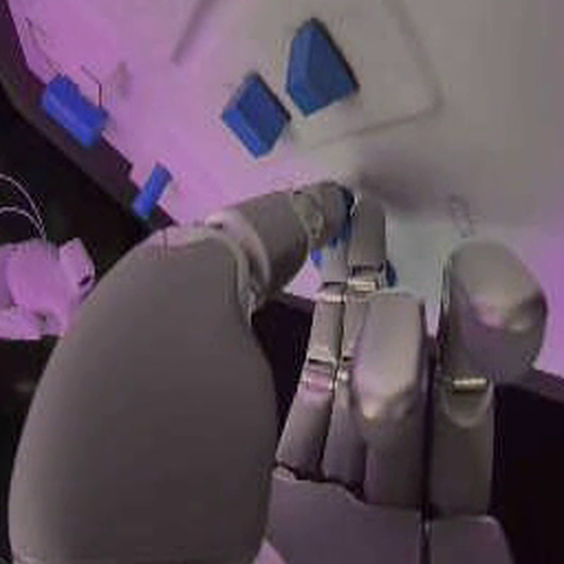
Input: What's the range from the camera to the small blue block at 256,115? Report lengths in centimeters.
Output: 10.6 cm.
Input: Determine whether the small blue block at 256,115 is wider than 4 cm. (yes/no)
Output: No.
